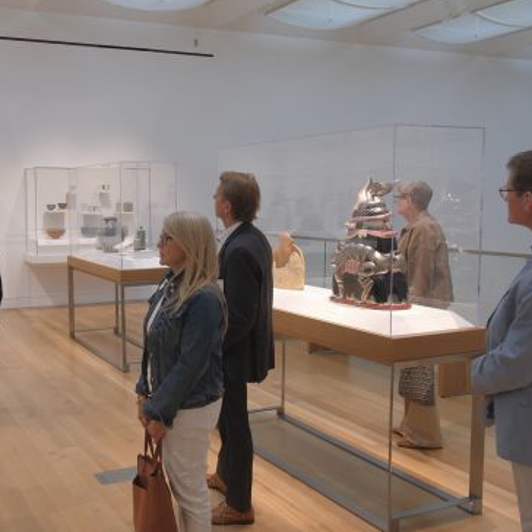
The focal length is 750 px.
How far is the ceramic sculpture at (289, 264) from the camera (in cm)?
453.5
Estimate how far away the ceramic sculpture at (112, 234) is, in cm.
673.8
